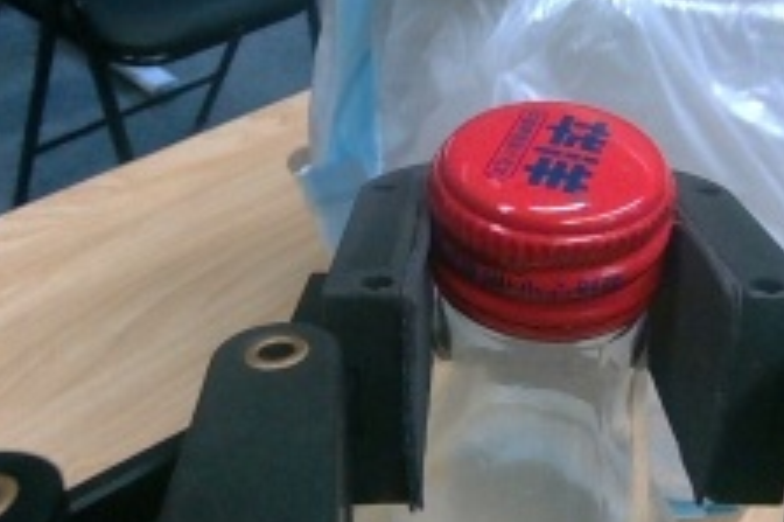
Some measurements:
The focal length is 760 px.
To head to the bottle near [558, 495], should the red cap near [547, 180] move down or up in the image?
down
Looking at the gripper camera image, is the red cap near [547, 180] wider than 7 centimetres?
no
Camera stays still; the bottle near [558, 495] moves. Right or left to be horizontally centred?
left
